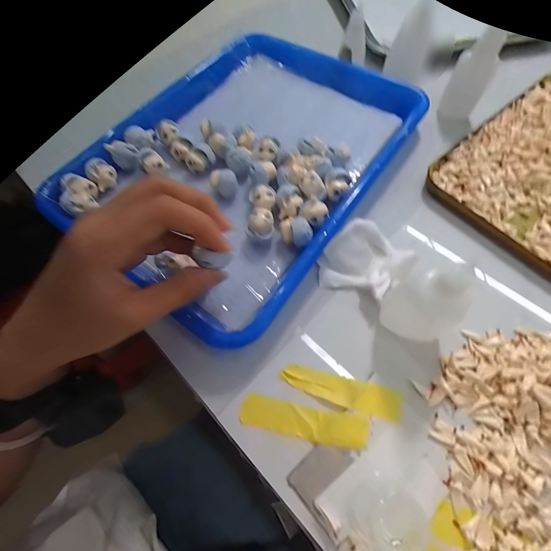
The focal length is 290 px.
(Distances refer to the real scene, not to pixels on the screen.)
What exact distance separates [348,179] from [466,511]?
0.243m

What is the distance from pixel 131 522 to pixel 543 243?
0.433m

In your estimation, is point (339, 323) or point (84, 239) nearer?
point (84, 239)

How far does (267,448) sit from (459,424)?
0.128 metres

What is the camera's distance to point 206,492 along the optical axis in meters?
0.312

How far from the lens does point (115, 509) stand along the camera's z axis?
0.868 ft

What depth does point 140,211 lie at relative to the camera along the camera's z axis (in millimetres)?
141

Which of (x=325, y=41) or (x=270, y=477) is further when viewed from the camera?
(x=325, y=41)

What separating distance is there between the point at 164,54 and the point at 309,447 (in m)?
0.380

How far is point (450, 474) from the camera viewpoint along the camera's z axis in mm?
175

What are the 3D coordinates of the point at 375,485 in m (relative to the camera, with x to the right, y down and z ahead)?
(0.060, 0.127, 0.173)

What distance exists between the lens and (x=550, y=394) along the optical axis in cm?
18.4

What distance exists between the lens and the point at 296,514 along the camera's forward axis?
0.572 feet

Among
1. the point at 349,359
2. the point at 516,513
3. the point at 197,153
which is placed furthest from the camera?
the point at 197,153

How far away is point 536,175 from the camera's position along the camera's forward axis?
0.869 ft

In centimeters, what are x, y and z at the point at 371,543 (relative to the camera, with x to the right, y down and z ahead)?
(5.4, 15.1, 16.2)

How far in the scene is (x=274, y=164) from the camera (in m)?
0.268

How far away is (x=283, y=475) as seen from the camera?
0.182 meters

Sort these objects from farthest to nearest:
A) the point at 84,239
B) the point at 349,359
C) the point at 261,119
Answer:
the point at 261,119
the point at 349,359
the point at 84,239

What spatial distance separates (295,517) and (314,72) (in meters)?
0.428

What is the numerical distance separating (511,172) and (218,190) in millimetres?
268

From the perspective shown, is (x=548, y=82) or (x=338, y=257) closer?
(x=338, y=257)

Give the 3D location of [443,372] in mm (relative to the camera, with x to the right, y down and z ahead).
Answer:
(118, 67, 200)
